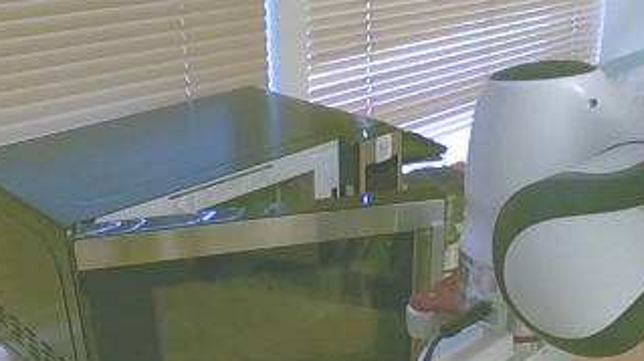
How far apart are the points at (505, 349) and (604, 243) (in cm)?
18.6
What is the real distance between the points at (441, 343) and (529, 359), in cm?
10.0
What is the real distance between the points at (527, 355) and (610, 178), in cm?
23.0
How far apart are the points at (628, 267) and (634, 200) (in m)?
0.032
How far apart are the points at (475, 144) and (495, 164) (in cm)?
2.2
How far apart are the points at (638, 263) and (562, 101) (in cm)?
13.9
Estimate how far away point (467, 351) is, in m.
0.533
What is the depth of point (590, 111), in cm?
48.6
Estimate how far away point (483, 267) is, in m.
0.543
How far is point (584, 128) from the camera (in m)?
0.490
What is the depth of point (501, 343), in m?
0.552
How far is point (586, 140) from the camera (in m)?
0.492
